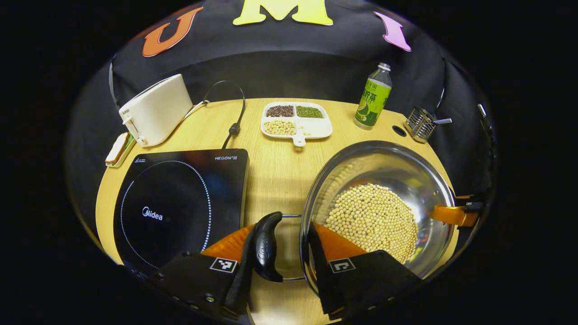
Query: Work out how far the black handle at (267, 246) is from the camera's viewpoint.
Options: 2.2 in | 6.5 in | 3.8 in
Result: 3.8 in
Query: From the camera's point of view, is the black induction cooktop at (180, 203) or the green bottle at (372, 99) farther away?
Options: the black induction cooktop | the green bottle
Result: the green bottle
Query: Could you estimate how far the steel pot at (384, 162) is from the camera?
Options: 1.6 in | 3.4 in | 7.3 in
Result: 7.3 in
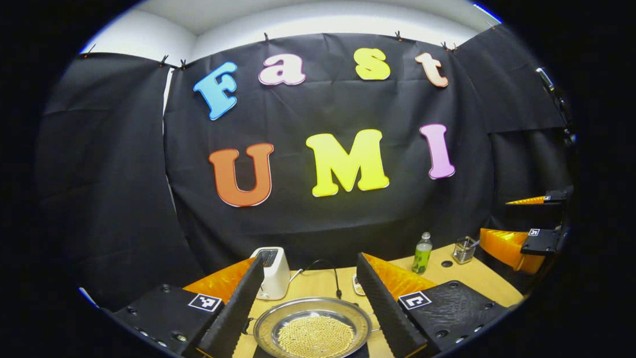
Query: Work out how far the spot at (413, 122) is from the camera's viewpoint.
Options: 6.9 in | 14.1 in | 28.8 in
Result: 28.8 in
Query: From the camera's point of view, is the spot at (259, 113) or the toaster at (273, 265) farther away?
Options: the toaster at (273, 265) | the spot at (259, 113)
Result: the spot at (259, 113)
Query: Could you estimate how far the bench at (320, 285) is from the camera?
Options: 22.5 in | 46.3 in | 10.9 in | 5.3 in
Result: 22.5 in
